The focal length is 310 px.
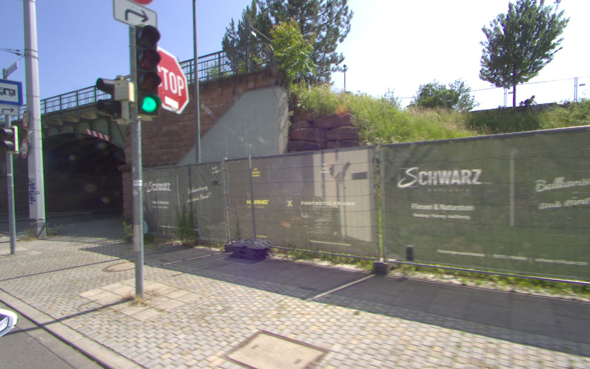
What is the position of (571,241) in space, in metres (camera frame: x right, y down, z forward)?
(3.27, 0.65, 3.69)

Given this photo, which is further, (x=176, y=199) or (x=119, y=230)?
(x=119, y=230)

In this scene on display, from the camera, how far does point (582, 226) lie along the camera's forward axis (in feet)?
11.9

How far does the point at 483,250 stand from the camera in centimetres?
421

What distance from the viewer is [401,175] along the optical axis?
476cm

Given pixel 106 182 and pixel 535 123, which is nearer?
pixel 535 123

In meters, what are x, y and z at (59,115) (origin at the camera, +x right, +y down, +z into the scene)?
(-13.95, -3.91, 18.71)

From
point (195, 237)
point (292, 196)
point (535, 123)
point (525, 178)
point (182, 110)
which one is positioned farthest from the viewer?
point (535, 123)

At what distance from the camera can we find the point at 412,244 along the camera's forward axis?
469cm

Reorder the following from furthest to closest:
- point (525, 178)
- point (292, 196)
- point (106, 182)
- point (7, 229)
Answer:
point (106, 182) > point (7, 229) > point (292, 196) > point (525, 178)

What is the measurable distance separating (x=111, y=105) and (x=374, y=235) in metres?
4.24

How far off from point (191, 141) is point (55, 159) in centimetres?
2021

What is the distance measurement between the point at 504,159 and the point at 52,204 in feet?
103

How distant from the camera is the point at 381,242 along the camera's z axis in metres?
5.36

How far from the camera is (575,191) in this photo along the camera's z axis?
3.65 m

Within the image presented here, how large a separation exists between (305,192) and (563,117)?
63.7 feet

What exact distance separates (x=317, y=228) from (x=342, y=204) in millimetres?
676

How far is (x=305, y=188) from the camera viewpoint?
573 centimetres

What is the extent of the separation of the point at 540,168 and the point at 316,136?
8229 mm

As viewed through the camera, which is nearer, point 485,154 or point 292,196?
point 485,154

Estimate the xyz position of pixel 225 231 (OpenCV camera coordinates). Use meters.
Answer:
(-1.59, 1.02, 7.15)

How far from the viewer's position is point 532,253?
156 inches

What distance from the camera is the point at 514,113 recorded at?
19750 mm
